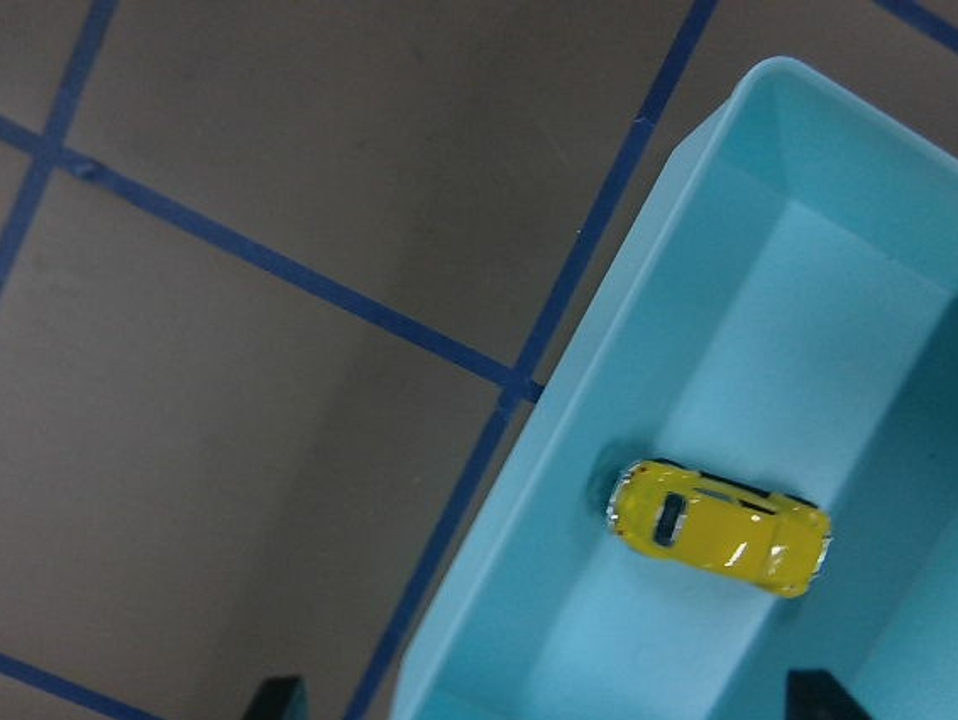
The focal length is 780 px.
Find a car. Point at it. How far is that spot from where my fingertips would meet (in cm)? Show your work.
Where the fingertips would meet: pixel (542, 695), depth ≈ 16.0 cm
Car: pixel (713, 524), depth ≈ 36.7 cm
Forward = object depth - fingertip depth = 36.7 - 16.0 = 20.7 cm
Right of the fingertips ≈ 9.4 cm
Down from the fingertips ≈ -0.2 cm
Straight-line distance = sqrt(forward^2 + right^2 + down^2) = sqrt(20.7^2 + 9.4^2 + (-0.2)^2) = 22.7 cm
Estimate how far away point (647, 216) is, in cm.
35.0
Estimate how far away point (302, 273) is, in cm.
37.4
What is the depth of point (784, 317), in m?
0.387
